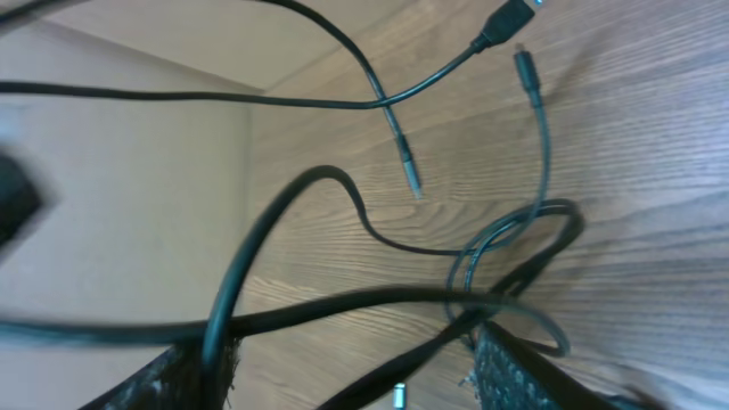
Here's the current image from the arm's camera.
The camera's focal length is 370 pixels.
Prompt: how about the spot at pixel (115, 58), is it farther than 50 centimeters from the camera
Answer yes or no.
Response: yes

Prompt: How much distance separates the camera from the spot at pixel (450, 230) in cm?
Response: 38.9 centimeters

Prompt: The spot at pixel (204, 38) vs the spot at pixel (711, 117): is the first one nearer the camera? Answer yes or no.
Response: no

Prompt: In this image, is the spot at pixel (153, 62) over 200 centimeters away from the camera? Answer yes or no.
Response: no

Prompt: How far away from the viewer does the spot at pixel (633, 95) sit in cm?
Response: 27.5 centimeters

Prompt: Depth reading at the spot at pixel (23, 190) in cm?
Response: 7.4 centimeters

